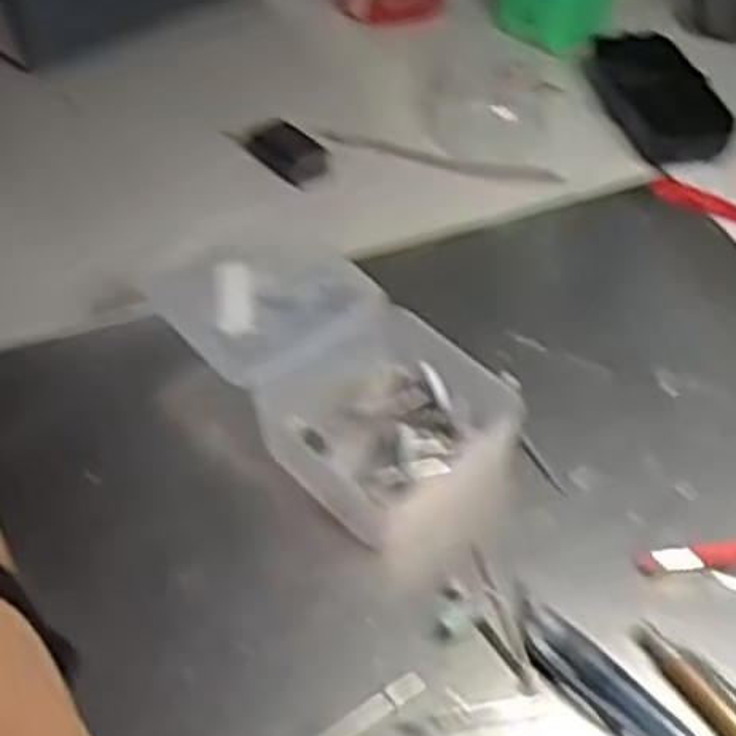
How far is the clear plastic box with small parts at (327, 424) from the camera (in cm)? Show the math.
Edge pixels: (182, 266), (489, 531)
Physical size ~ 15.6 cm
Size in pixels = sqrt((489 - 182)**2 + (531 - 266)**2) = 406 px
Focal length ~ 1050 px
Distance = focal length * physical size / size in pixels = 1050 * 15.6 / 406 = 40.3 cm
